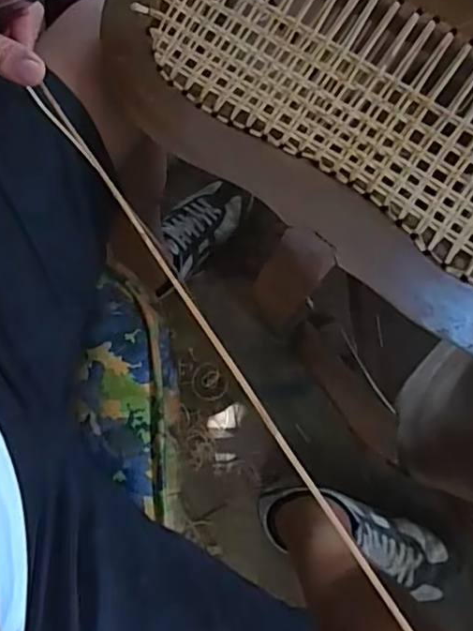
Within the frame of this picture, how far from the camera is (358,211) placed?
15.68 inches

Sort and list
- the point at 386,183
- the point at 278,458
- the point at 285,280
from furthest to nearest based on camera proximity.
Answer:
1. the point at 278,458
2. the point at 285,280
3. the point at 386,183

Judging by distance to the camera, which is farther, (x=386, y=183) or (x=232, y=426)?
(x=232, y=426)

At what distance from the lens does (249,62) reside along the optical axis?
39.5cm

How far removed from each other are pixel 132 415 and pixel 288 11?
0.359m

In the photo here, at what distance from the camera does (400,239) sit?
39.5 centimetres

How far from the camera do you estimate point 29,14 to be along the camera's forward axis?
35.1cm

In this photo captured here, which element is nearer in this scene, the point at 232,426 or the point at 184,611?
the point at 184,611

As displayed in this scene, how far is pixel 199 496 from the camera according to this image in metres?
0.866

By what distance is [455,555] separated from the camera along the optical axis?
0.817 meters

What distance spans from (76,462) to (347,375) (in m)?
0.480

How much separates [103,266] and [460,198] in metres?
0.325

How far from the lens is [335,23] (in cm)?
37.5

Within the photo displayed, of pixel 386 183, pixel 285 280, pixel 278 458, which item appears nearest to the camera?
pixel 386 183

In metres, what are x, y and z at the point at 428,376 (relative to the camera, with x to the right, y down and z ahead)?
(0.233, 0.064, 0.710)

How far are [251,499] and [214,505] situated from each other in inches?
2.06

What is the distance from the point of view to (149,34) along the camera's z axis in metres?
0.412

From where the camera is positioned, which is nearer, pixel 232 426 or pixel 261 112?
pixel 261 112

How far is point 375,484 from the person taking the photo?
2.775 ft

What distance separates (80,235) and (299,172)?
0.691 ft

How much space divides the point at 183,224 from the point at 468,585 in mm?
621

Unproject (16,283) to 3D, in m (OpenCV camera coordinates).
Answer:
(-0.174, -0.030, 0.450)

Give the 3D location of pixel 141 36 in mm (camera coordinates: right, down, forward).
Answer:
(-76, -224, 416)
